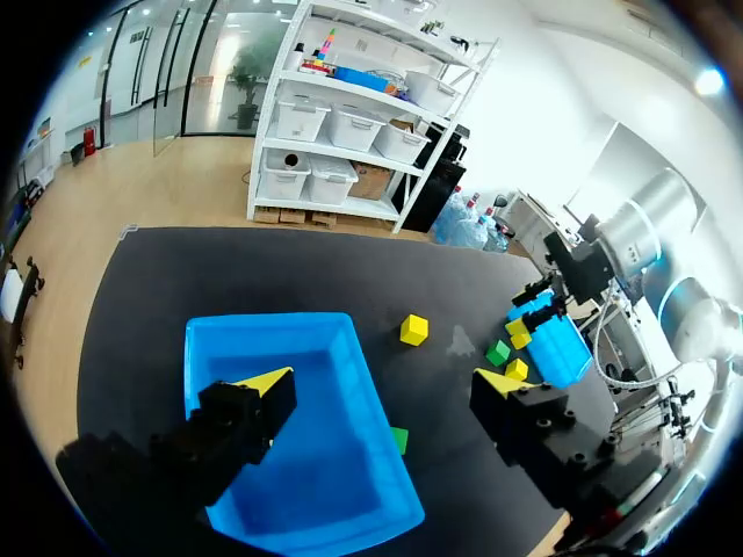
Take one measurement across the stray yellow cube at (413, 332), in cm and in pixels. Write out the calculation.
True span: about 4.2 cm
Endpoints: (410, 344), (419, 316)
Span in pixels = sqrt((419 - 410)^2 + (344 - 316)^2) = 29 px
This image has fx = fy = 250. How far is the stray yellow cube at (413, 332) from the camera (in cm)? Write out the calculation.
Depth = focal length * true span / span in pixels = 250 * 4.2 / 29 = 36.2 cm
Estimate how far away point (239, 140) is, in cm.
206.6
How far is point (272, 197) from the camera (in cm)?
136.2
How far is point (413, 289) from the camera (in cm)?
43.6
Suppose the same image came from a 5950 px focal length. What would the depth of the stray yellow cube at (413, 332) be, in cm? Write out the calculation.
Depth = focal length * true span / span in pixels = 5950 * 4.2 / 29 = 861.7 cm
